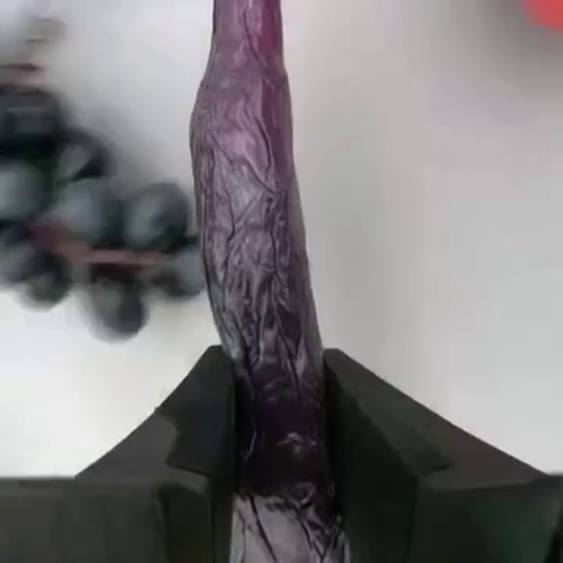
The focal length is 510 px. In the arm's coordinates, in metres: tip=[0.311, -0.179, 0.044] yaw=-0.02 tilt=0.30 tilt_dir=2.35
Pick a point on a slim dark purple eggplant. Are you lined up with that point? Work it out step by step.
Slim dark purple eggplant: at (285, 530)
Where the gripper would land: (276, 375)
Offset right in the picture ≈ 0.005 m
Offset up in the picture ≈ -0.018 m
Picture right, in the arm's axes = (cos(yaw), sin(yaw)) = (cos(-0.02), sin(-0.02)) = (1.000, -0.020)
Picture up, in the arm's axes = (-sin(yaw), cos(yaw)) = (0.020, 1.000)
Move = offset right * picture right + offset up * picture up = 0.005 * (1.000, -0.020) + (-0.018) * (0.020, 1.000) = (0.005, -0.018) m
New position = tip + move = (0.311, -0.179) + (0.005, -0.018) = (0.316, -0.197) m
Distance to move = sqrt(0.005^2 + (-0.018)^2) = 0.019 m
Lined up (within 0.02 m)? 0.019 < 0.02, so yes
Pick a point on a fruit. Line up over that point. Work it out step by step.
Fruit: at (157, 210)
Where the gripper would land: (276, 375)
Offset right in the picture ≈ -0.033 m
Offset up in the picture ≈ 0.035 m
Picture right, in the arm's axes = (cos(yaw), sin(yaw)) = (cos(-0.02), sin(-0.02)) = (1.000, -0.020)
Picture up, in the arm's axes = (-sin(yaw), cos(yaw)) = (0.020, 1.000)
Move = offset right * picture right + offset up * picture up = -0.033 * (1.000, -0.020) + 0.035 * (0.020, 1.000) = (-0.032, 0.036) m
New position = tip + move = (0.311, -0.179) + (-0.032, 0.036) = (0.279, -0.143) m
Distance to move = sqrt((-0.032)^2 + 0.036^2) = 0.048 m
Lined up to begin with (within 0.02 m)? 0.048 >= 0.02, so no
